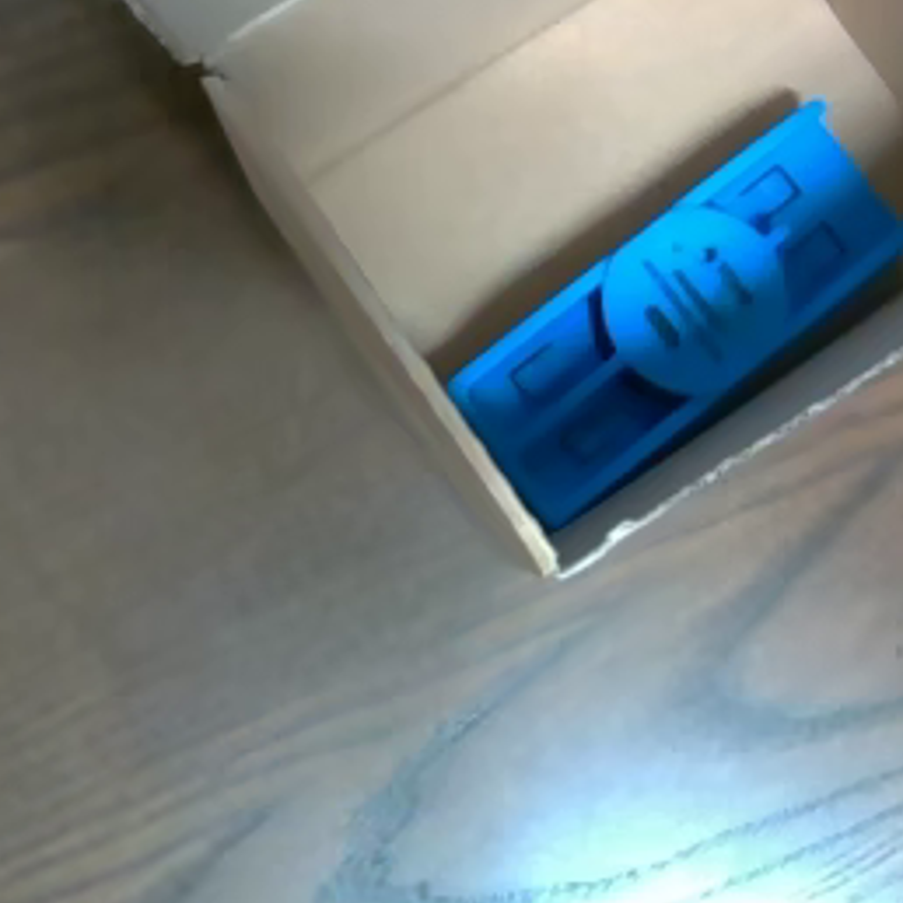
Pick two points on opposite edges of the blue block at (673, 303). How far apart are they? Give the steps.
Physical size ≈ 5.1 cm
Endpoints: (628, 245), (737, 386)
Size in pixels = √((737 - 628)² + (386 - 245)²) = 178 px
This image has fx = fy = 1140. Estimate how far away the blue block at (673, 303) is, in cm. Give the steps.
Distance = focal length · physical size / size in pixels = 1140 · 5.1 / 178 = 32.7 cm
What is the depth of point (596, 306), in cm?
32.6
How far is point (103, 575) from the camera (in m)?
0.34
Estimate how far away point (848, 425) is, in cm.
35.0
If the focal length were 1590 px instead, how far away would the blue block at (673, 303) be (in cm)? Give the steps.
Distance = focal length · physical size / size in pixels = 1590 · 5.1 / 178 = 45.6 cm
